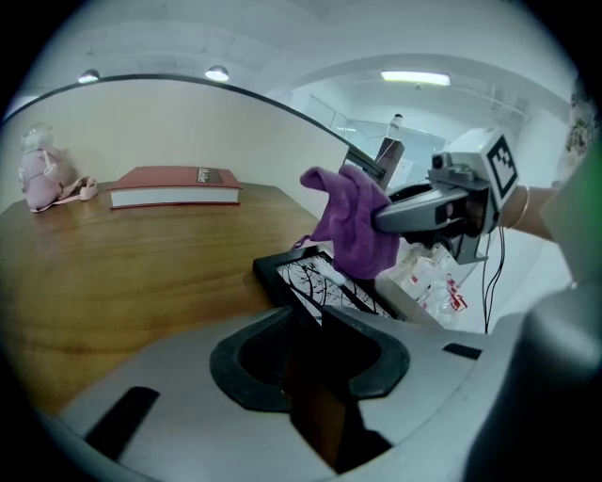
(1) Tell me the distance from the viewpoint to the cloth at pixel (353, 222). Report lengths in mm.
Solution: I'd say 142 mm.
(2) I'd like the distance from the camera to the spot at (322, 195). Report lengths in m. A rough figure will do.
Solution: I'd estimate 0.64 m.
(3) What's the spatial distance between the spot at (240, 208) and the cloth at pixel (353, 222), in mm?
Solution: It's about 217 mm.
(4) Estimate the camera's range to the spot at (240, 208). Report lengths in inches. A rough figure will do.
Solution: The spot at (240, 208) sits about 10 in away.
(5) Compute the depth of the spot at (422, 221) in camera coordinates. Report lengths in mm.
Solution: Around 112 mm.
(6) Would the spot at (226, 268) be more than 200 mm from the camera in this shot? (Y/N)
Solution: N
